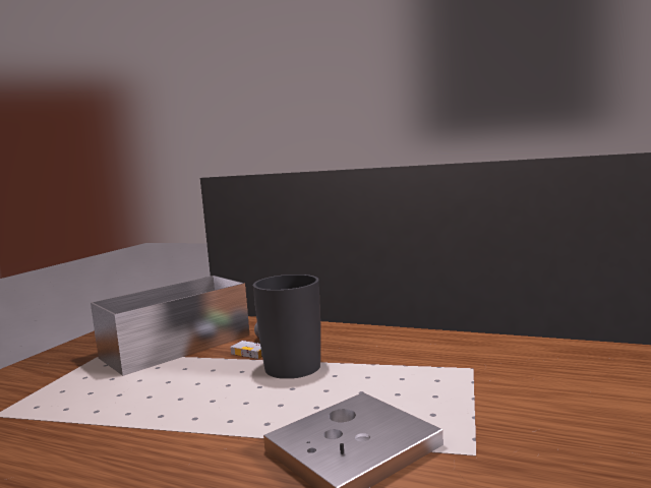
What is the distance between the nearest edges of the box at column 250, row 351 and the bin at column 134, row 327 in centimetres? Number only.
4.8

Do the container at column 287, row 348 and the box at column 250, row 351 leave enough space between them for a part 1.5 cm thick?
Yes

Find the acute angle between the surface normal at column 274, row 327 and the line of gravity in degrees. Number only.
88

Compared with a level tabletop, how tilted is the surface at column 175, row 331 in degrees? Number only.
90

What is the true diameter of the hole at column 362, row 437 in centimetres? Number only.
1.7

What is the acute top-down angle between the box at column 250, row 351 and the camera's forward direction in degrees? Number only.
59

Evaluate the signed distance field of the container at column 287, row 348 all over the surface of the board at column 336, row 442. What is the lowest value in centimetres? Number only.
13.5

